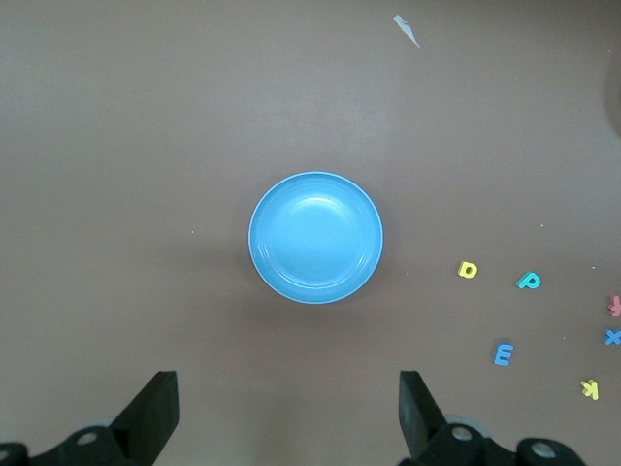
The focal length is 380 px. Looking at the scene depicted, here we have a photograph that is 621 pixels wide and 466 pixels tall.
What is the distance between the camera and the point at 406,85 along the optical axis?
1.781 ft

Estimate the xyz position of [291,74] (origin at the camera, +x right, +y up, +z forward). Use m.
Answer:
(-0.032, 0.234, 0.539)

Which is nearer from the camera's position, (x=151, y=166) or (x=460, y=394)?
(x=151, y=166)

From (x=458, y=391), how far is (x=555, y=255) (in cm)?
26.8

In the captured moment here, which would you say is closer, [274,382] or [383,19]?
[383,19]

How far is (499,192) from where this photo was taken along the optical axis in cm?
56.8

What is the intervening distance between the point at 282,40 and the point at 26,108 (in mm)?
386

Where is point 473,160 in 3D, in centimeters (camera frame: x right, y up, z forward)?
(24.0, 11.5, 56.0)

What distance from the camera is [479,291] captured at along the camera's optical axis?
0.59 m

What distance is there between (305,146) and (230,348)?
1.112ft

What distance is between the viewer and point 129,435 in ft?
0.37

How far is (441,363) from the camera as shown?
0.61 m

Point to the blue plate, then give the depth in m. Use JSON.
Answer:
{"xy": [315, 238], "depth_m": 0.570}

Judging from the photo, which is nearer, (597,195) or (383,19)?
(383,19)

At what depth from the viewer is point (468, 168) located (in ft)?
1.84

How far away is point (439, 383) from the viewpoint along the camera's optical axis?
61.7 centimetres

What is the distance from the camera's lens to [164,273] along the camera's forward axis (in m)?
0.58

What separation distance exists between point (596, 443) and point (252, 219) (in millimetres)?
689
